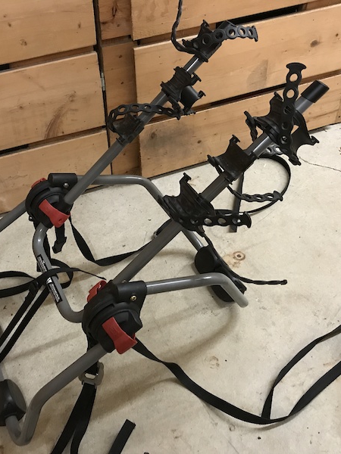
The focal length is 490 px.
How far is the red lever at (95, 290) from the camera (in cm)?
105.0
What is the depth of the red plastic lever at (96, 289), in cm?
105.0
